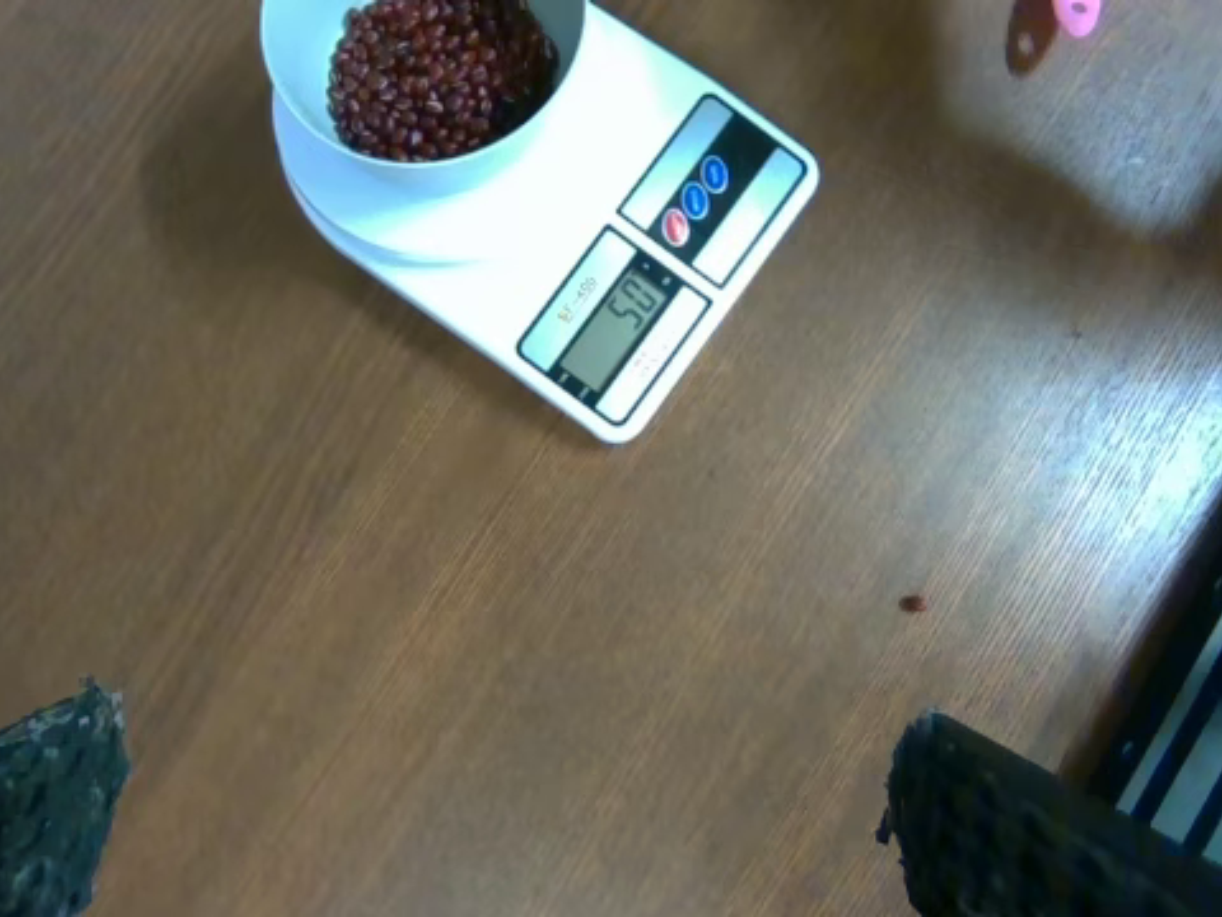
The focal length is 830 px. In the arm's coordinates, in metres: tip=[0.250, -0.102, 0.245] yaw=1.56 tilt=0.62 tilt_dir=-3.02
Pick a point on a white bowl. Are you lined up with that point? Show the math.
White bowl: pixel (296, 77)
Going straight down, the gripper lands at: (572, 633)
Error right in the image ≈ -0.104 m
Error up in the image ≈ 0.211 m
Image right, in the arm's axes = (cos(yaw), sin(yaw)) = (cos(1.56), sin(1.56)) = (0.011, 1.000)
Image up, in the arm's axes = (-sin(yaw), cos(yaw)) = (-1.000, 0.011)
Move = error right * image right + error up * image up = -0.104 * (0.011, 1.000) + 0.211 * (-1.000, 0.011) = (-0.212, -0.102) m
Target = tip + move = (0.250, -0.102) + (-0.212, -0.102) = (0.038, -0.204) m
Length of the move = sqrt((-0.212)^2 + (-0.102)^2) = 0.235 m
Lined up (within 0.02 m)? 0.235 >= 0.02, so no
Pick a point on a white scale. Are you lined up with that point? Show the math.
White scale: pixel (584, 263)
Going straight down, the gripper lands at: (572, 633)
Error right in the image ≈ 0.005 m
Error up in the image ≈ 0.154 m
Image right, in the arm's axes = (cos(yaw), sin(yaw)) = (cos(1.56), sin(1.56)) = (0.011, 1.000)
Image up, in the arm's axes = (-sin(yaw), cos(yaw)) = (-1.000, 0.011)
Move = error right * image right + error up * image up = 0.005 * (0.011, 1.000) + 0.154 * (-1.000, 0.011) = (-0.154, 0.007) m
Target = tip + move = (0.250, -0.102) + (-0.154, 0.007) = (0.096, -0.095) m
Length of the move = sqrt((-0.154)^2 + 0.007^2) = 0.154 m
Lined up (within 0.02 m)? 0.154 >= 0.02, so no
